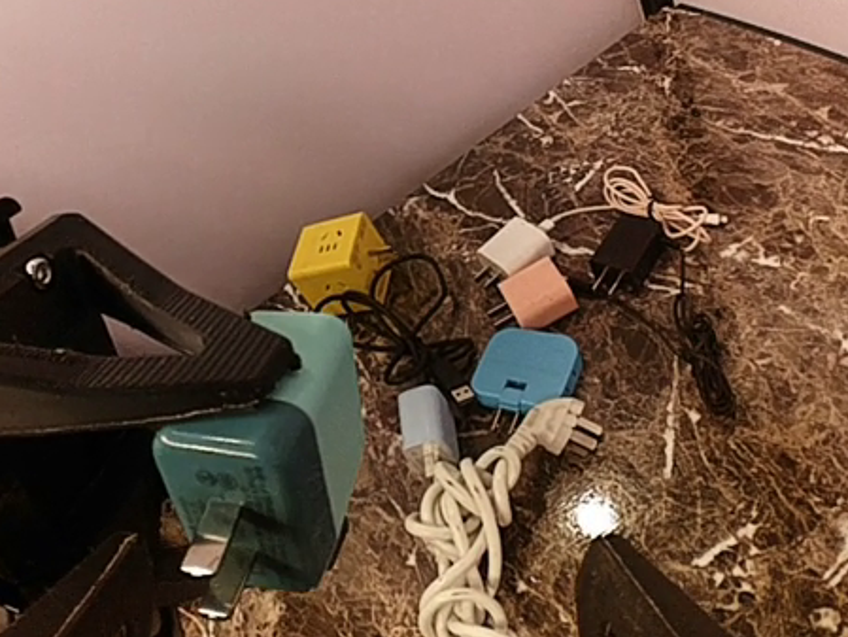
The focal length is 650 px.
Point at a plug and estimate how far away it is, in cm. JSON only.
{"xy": [633, 244], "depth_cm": 41.3}
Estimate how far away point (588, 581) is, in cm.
9.1
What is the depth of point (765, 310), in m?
0.354
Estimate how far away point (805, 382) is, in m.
0.311
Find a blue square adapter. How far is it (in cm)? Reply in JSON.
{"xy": [527, 367], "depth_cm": 40.1}
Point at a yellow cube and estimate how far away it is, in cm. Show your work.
Location: (339, 254)
Edge pixels: (290, 272), (386, 244)
Span in the image = √((386 − 290)² + (272 − 244)²) = 100 px
Actual span ≈ 8.4 cm
Distance = focal length × actual span ÷ span in the image = 650 × 8.4 ÷ 100 = 54.6 cm
